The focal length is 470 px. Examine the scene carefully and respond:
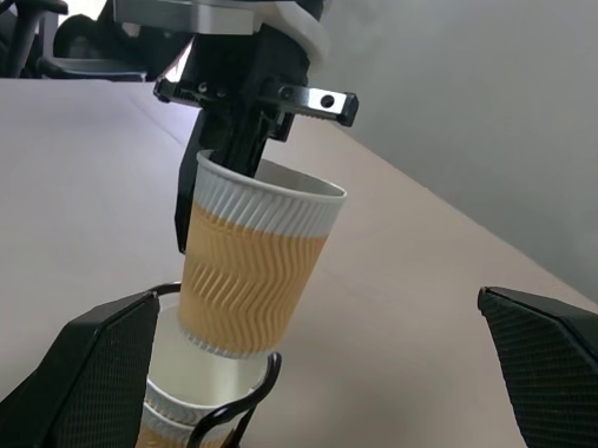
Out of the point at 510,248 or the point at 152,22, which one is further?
the point at 510,248

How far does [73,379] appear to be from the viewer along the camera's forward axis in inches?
2.44

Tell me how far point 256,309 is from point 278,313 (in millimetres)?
13

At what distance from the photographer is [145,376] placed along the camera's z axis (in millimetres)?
92

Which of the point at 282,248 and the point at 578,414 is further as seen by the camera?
the point at 282,248

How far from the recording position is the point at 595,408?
69 millimetres

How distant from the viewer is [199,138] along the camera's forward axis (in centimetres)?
22.7

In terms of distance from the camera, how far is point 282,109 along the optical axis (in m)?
0.215

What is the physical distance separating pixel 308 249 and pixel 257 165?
0.054 meters

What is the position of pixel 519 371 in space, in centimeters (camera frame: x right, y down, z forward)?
(4.2, 2.8, 8.9)

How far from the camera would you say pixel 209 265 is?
0.208 meters

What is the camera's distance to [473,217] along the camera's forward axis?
902mm

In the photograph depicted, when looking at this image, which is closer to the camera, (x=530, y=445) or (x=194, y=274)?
(x=530, y=445)

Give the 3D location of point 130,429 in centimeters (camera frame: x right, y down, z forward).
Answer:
(-3.0, 3.7, 7.9)

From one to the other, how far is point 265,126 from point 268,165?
0.078ft

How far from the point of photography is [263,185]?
7.33 inches

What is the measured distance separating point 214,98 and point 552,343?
17.6cm
